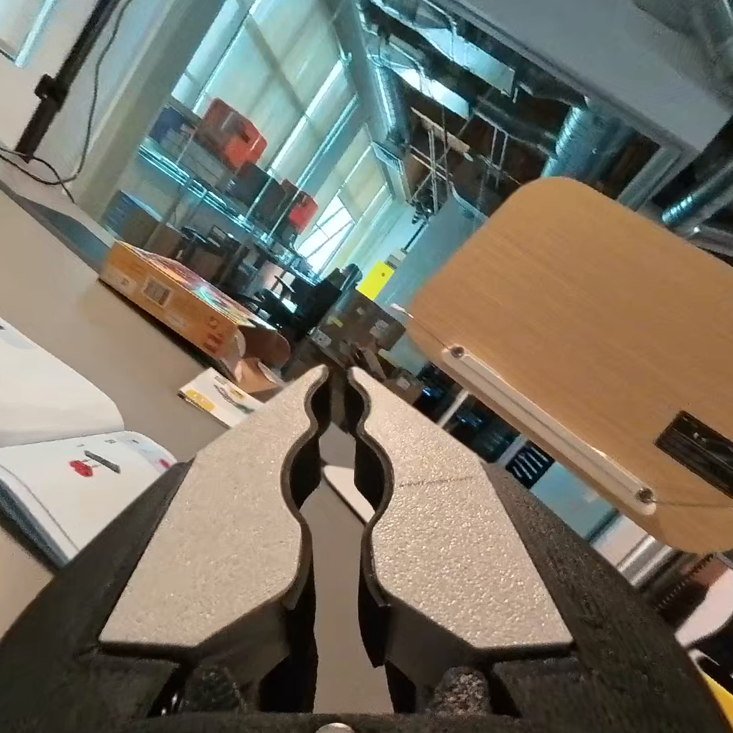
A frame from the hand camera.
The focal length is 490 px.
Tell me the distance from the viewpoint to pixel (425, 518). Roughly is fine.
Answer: The depth is 8 centimeters.
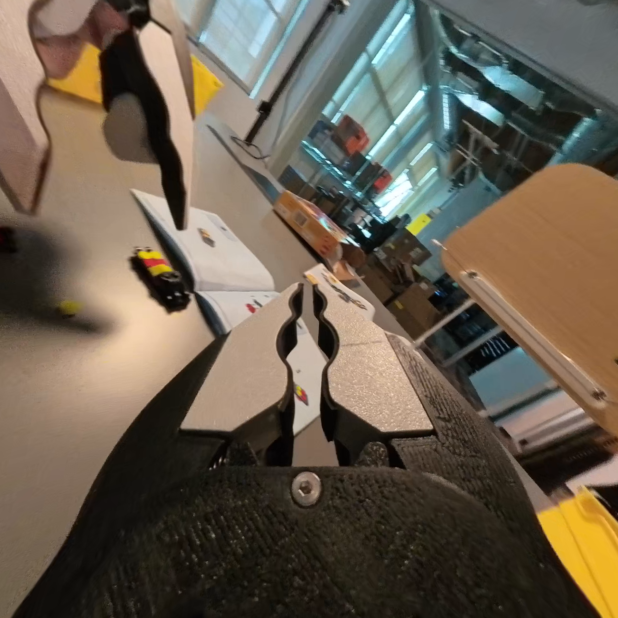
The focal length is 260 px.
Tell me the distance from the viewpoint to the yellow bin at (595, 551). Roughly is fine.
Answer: The depth is 18 centimeters.
